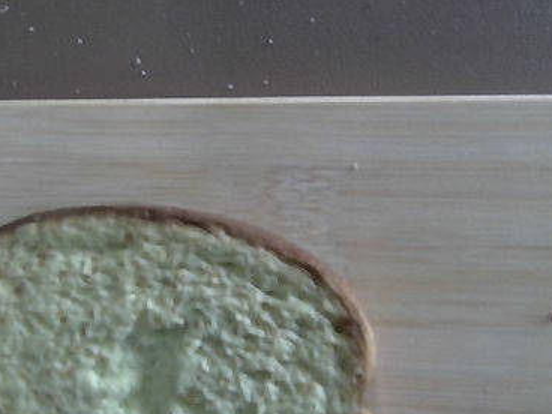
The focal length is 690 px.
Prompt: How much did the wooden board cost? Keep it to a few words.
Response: Can't tell from the photo.

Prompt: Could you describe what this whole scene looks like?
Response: A rounded, pale green, spongy-looking slice with a thin brown edge lies on a light wood-grained board, partly cut off by the frame. Beyond the board is a dark brownish-grey surface dotted with small pale specks.

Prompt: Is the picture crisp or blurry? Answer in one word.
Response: Blurry

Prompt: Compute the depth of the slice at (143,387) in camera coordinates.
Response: I'd say 15.5 centimetres.

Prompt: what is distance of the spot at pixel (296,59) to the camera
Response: It's roughly 18.7 centimetres from the lens.

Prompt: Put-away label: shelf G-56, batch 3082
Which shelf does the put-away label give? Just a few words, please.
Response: Shelf G-56

